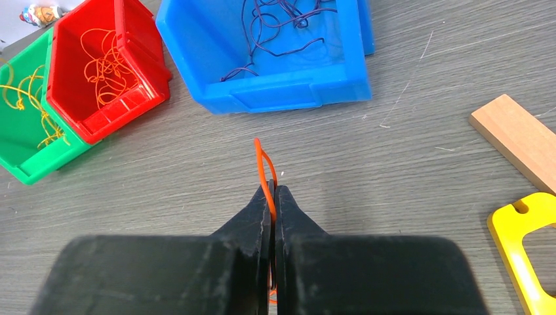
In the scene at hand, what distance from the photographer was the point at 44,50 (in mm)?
400

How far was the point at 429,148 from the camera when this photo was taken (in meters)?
0.21

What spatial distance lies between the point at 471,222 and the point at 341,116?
0.13m

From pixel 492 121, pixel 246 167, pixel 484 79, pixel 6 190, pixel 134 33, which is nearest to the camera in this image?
pixel 492 121

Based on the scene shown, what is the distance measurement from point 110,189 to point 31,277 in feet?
0.50

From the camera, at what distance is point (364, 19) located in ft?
0.75

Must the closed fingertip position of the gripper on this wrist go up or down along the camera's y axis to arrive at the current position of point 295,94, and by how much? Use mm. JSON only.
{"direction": "up", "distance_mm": 68}

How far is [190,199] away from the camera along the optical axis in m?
0.29

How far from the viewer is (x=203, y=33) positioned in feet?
0.82

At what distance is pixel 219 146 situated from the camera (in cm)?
29.8

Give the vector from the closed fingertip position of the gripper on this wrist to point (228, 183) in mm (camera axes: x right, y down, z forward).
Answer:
(-47, 8, 128)

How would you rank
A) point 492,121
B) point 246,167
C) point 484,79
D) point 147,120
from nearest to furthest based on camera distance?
1. point 492,121
2. point 484,79
3. point 246,167
4. point 147,120

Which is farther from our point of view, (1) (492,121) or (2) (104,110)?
(2) (104,110)

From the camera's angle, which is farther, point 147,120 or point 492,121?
point 147,120

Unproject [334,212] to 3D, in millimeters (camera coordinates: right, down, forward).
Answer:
(43, 43, 226)

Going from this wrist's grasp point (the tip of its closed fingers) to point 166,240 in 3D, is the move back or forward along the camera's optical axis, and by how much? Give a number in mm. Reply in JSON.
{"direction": "back", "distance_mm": 115}

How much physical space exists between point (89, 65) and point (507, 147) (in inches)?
19.25

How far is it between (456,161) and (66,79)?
0.44 m

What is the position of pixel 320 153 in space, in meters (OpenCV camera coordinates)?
(0.036, -0.005, 0.248)

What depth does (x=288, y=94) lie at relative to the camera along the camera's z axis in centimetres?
22.9

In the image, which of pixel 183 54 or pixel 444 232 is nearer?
pixel 444 232

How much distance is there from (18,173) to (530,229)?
0.53 meters

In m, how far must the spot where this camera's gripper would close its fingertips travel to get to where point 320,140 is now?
0.12

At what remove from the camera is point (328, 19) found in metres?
0.29

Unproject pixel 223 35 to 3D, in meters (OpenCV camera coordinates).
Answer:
(-0.055, -0.122, 0.279)

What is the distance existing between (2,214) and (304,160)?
48.9cm

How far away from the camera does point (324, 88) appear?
0.699ft
